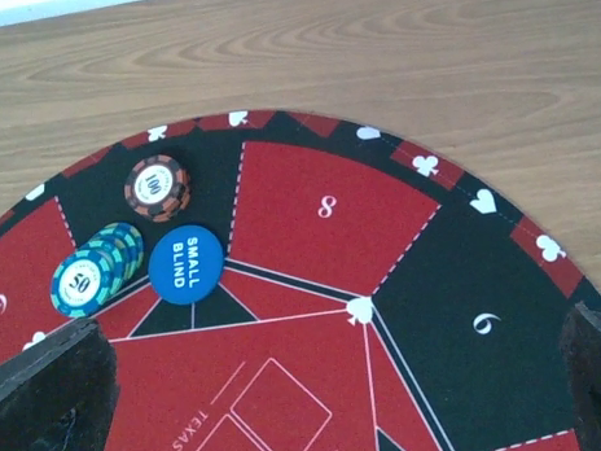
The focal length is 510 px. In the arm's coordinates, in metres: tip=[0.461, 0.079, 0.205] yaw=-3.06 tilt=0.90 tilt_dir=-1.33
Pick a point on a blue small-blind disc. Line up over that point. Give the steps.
Blue small-blind disc: at (185, 265)
Going straight down, the gripper lands at: (408, 378)
Error right in the picture ≈ -0.130 m
Error up in the picture ≈ 0.065 m
Picture right, in the arm's axes = (cos(yaw), sin(yaw)) = (cos(-3.06), sin(-3.06)) = (-0.997, -0.082)
Picture up, in the arm's axes = (-sin(yaw), cos(yaw)) = (0.082, -0.997)
Move = error right × picture right + error up × picture up = -0.130 × (-0.997, -0.082) + 0.065 × (0.082, -0.997) = (0.135, -0.054) m
Goal = tip + move = (0.461, 0.079) + (0.135, -0.054) = (0.596, 0.025) m
Distance to move = √(0.135² + (-0.054)²) = 0.145 m
Lined up before the move (within 0.02 m)? 0.145 ≥ 0.02, so no
